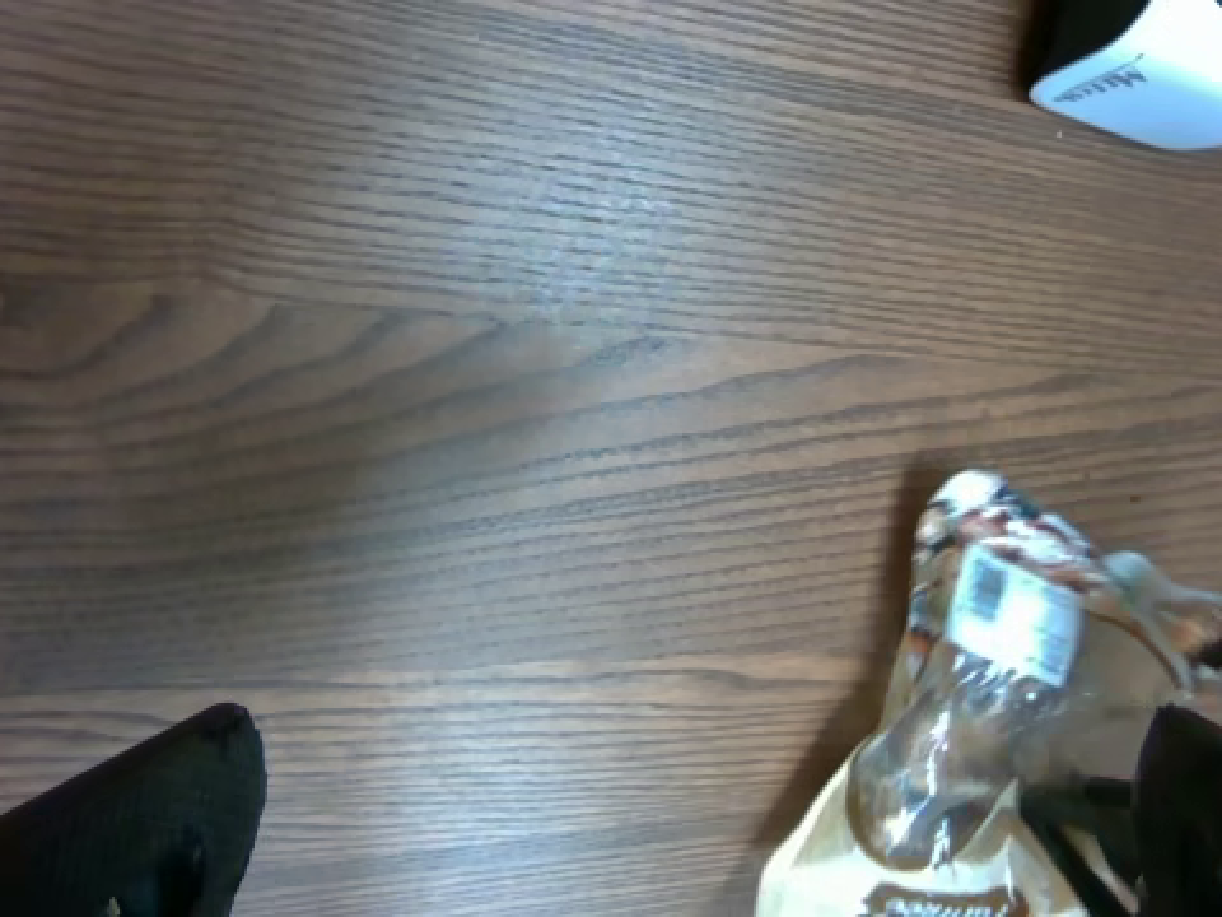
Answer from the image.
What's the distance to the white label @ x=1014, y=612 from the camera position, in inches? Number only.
12
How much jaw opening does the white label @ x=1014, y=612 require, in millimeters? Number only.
47
